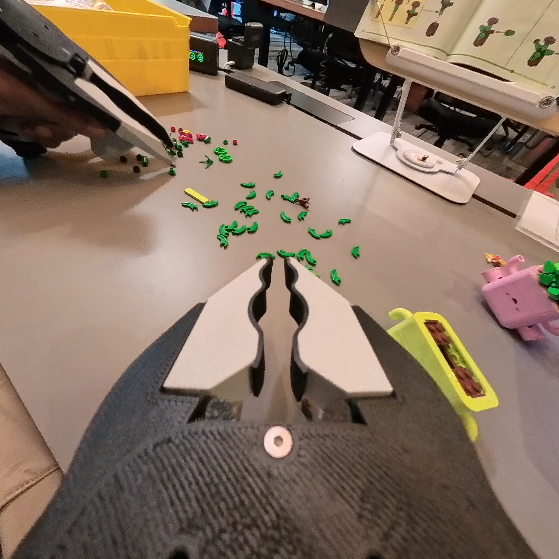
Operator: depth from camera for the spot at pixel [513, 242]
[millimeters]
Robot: That's 344 mm.
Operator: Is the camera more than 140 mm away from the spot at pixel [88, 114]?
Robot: yes
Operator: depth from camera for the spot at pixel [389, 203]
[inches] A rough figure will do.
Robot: 14 in from the camera.
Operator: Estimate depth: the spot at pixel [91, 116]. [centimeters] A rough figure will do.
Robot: It's about 23 cm away.
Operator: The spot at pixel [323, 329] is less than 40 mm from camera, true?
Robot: no
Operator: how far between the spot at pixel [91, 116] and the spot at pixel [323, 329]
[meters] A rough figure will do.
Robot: Around 0.31 m, point to point.
